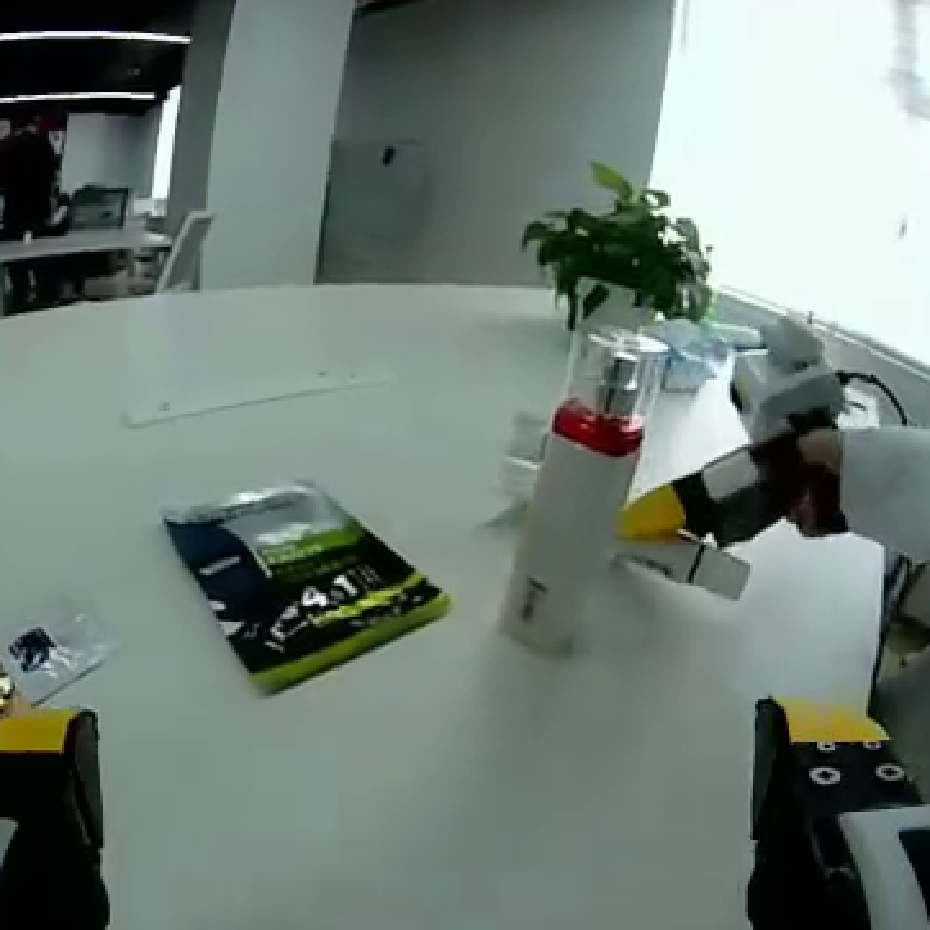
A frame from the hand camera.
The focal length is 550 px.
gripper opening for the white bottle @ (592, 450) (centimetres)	4.1
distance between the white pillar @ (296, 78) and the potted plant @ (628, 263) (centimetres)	264.8
